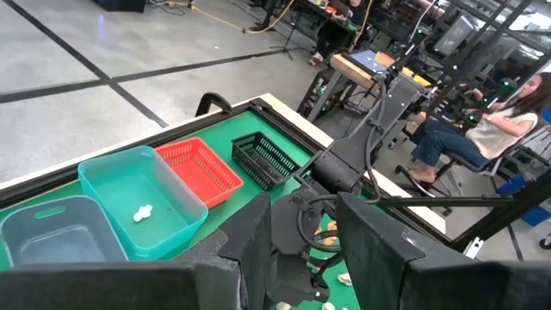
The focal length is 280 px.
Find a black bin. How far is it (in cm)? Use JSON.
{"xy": [256, 146], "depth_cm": 74.3}
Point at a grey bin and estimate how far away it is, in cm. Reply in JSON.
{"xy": [58, 232], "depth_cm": 39.8}
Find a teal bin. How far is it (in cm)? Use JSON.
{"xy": [129, 179], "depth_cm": 51.5}
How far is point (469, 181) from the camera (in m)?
3.393
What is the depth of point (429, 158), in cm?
245.7
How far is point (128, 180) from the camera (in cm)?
51.3
